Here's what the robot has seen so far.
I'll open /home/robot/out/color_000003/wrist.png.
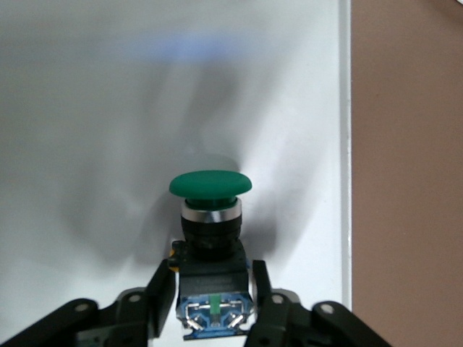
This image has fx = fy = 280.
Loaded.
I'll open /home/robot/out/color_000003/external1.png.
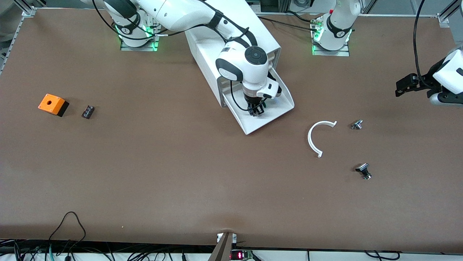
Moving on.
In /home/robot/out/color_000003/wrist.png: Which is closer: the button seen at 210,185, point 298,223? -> The button seen at 210,185, I think.
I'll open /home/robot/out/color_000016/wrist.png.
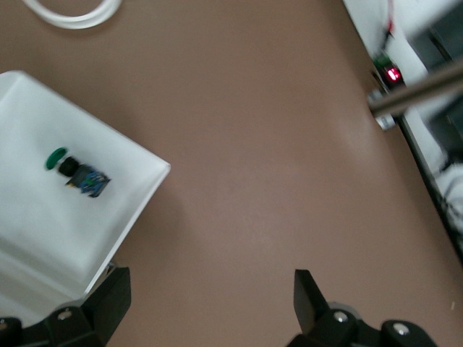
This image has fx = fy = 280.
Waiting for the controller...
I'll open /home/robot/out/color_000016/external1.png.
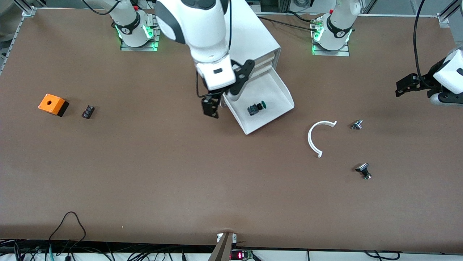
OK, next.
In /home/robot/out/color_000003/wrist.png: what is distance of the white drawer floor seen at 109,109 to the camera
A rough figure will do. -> Maybe 14 centimetres.
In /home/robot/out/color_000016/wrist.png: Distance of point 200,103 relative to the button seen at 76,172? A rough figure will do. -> 24 centimetres
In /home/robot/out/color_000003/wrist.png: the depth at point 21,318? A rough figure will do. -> Roughly 15 centimetres.
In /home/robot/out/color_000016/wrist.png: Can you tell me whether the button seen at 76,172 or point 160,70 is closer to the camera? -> The button seen at 76,172 is nearer the lens.
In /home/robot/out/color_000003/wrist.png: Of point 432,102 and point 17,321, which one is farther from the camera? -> Point 432,102, by depth.
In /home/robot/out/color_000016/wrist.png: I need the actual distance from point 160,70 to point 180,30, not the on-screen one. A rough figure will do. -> About 9 centimetres, straight-line.
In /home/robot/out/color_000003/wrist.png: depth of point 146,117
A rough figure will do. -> Roughly 14 centimetres.
